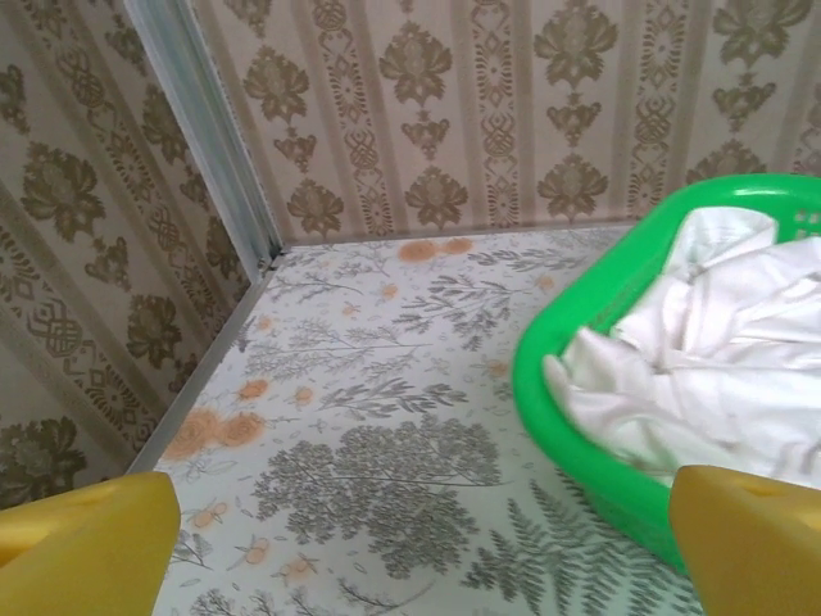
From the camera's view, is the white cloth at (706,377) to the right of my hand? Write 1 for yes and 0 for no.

1

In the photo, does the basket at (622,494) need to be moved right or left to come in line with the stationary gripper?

left

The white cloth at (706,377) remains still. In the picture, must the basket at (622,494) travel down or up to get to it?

up

